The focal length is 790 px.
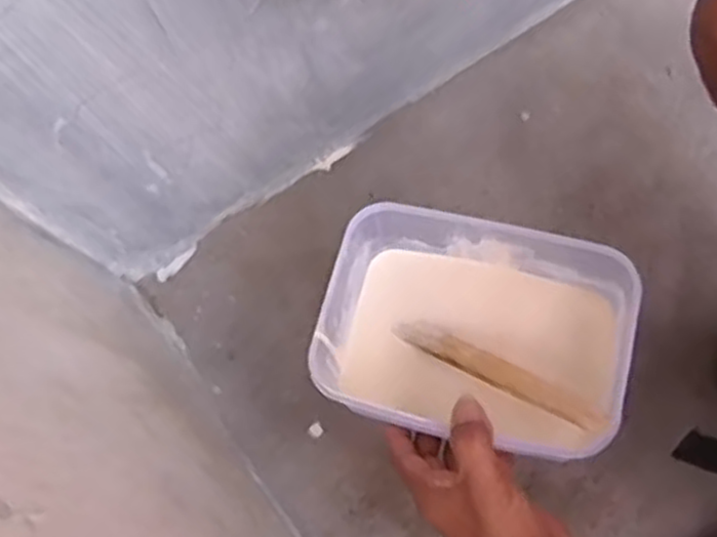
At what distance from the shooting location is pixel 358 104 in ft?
2.547

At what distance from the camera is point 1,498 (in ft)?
1.068

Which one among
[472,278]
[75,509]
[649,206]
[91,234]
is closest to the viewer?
[75,509]

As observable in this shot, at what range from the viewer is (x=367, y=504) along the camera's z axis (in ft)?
2.500

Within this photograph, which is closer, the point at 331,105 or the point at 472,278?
the point at 472,278

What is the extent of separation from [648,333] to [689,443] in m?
0.249

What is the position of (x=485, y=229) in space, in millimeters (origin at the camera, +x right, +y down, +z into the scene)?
(84, -26, 519)

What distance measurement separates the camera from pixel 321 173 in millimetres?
820

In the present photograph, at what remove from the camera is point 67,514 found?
36.7 cm

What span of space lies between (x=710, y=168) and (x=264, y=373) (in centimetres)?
50.2

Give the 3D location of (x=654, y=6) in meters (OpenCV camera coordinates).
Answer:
(0.313, -0.277, 0.819)

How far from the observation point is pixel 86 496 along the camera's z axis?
1.296 ft

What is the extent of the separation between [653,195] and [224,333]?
458mm

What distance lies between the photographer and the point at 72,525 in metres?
0.366

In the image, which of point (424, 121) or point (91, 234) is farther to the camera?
point (424, 121)

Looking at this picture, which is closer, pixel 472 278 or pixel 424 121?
pixel 472 278

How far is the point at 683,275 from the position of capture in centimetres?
77.9

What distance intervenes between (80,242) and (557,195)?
1.500ft

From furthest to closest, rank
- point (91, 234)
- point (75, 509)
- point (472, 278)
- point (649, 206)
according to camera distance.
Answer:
point (649, 206)
point (91, 234)
point (472, 278)
point (75, 509)

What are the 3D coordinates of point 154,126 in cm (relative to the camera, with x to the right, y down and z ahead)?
(-15.4, -10.8, 62.6)

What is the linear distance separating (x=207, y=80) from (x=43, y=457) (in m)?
0.328

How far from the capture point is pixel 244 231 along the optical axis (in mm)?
821

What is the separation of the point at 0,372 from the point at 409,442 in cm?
25.4
